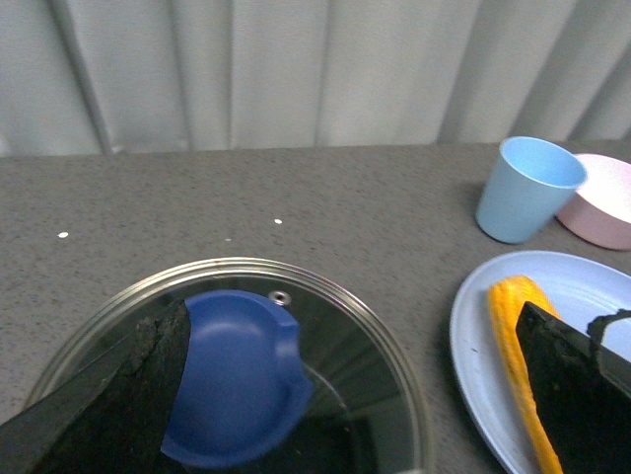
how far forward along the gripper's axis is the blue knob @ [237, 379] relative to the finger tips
0.014 m.
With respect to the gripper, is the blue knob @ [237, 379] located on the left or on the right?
Left.
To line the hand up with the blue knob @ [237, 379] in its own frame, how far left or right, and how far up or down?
Left by 0.037 m and down by 0.040 m.
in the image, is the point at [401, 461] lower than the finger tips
Yes.
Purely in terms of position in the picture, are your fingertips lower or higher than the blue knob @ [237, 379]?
Higher.
